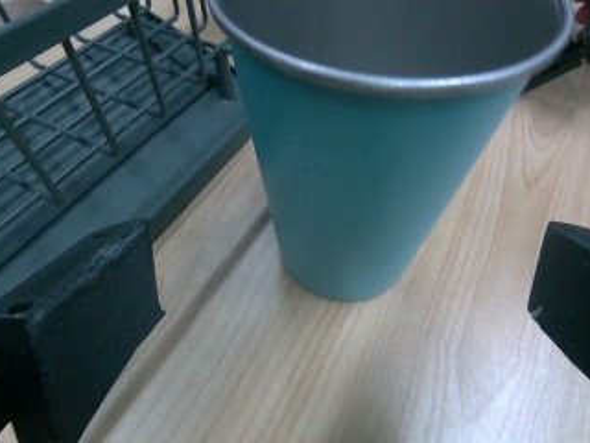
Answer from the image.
In this image, which is closer: the point at (222,102) or the point at (277,109)? Answer: point at (277,109)
Is the point at (264,168) nearer to the camera than the point at (585,144), or the other way round? Answer: point at (264,168)
Determine whether the point at (452,357) is located at a distance greater than 0.3 meters from the camera. Reply YES or NO. Answer: NO
Looking at this photo, what's the depth of the point at (327,248) (meters)? Answer: 0.134
So how far is the point at (452,357) from the point at (585,144) (meters)? Answer: 0.165
Estimate depth: the point at (347,401). Report lengths in meters. Answer: 0.146
Distance between the point at (327,248) and the point at (277,109) please
Report lengths in meters. Answer: 0.057
